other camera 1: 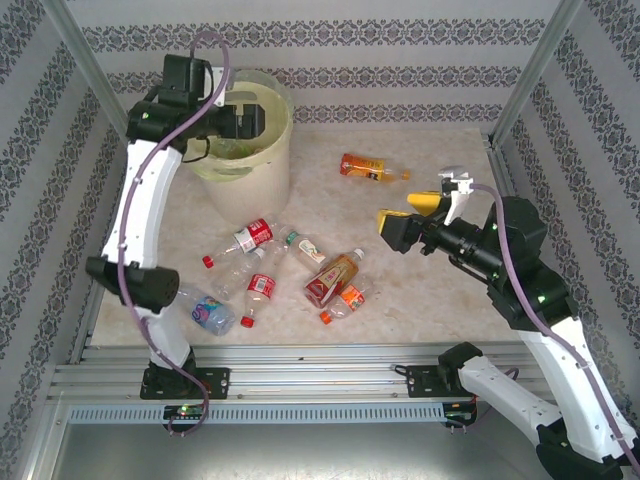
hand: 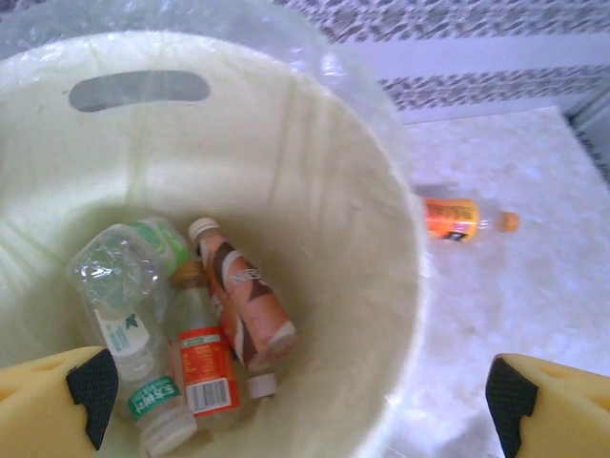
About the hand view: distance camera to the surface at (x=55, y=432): 0.07 m
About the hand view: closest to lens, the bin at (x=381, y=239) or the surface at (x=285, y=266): the bin at (x=381, y=239)
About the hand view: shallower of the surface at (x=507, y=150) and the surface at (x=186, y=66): the surface at (x=186, y=66)
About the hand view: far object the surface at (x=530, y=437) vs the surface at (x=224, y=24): the surface at (x=224, y=24)
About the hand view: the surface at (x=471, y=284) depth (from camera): 0.53 m
